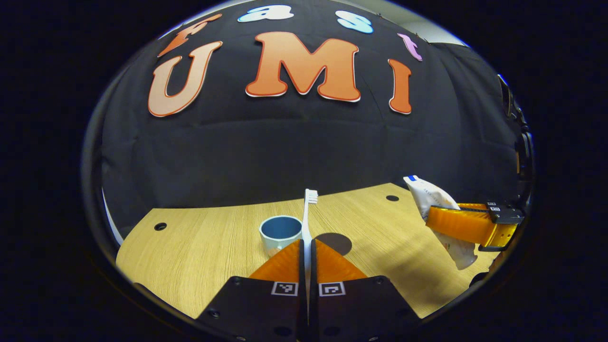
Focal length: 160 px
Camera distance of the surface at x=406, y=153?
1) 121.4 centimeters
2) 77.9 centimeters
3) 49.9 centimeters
3)

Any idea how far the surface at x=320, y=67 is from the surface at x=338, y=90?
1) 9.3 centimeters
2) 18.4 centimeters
1)

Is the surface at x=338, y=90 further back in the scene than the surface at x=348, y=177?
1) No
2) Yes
1)

